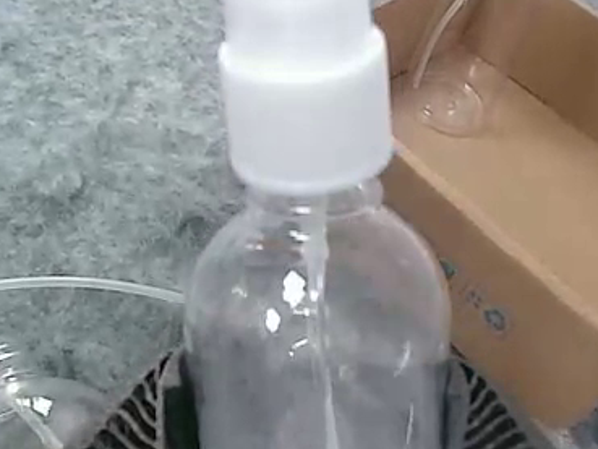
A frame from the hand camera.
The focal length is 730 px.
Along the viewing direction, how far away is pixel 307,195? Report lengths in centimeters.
10.0 centimeters.

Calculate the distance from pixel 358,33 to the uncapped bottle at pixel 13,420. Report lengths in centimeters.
16.3 centimeters.

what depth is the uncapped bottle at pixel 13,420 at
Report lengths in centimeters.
20.6 centimeters.

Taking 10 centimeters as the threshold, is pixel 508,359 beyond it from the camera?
Yes.

